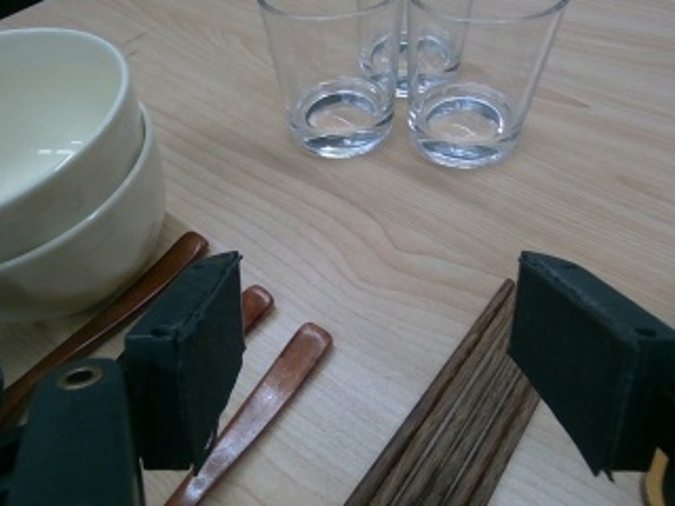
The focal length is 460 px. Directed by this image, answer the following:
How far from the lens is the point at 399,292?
0.689 ft

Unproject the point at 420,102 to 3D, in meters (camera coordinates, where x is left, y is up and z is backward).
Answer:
(-0.044, 0.079, -0.240)

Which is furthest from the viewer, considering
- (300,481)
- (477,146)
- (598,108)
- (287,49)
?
(598,108)

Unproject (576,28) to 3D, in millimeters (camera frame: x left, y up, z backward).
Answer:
(-178, 167, -337)

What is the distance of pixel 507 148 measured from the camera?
9.96 inches

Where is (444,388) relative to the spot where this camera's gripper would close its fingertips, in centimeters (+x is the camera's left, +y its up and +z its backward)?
(-3.2, -4.6, -6.5)

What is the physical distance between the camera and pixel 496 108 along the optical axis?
0.743 feet

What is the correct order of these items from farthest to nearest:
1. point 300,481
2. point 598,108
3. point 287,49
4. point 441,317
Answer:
point 598,108 → point 287,49 → point 441,317 → point 300,481

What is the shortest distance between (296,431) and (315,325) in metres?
0.043

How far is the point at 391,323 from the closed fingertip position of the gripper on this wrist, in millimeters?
92

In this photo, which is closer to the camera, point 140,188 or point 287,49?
point 140,188

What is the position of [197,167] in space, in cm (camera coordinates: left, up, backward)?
(8.4, 5.1, -27.5)

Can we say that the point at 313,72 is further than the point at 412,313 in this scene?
Yes

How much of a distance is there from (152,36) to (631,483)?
1.406 ft

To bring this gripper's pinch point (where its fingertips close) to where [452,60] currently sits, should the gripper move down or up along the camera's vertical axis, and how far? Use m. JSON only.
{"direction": "up", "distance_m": 0.095}

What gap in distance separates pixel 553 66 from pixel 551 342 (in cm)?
29.2

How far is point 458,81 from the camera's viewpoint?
0.217 m

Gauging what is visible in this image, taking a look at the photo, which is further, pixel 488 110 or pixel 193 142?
pixel 193 142

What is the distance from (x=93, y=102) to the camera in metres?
0.210

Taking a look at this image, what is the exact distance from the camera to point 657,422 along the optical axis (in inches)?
2.58

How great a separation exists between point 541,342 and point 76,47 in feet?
0.715

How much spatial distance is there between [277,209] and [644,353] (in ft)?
0.668

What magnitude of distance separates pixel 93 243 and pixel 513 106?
0.201 meters

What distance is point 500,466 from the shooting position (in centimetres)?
15.9

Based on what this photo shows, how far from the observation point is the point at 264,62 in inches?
13.48

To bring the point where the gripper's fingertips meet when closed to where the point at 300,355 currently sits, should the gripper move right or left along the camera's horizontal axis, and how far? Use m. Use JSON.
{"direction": "left", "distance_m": 0.024}

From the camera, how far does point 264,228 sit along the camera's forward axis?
0.240 metres
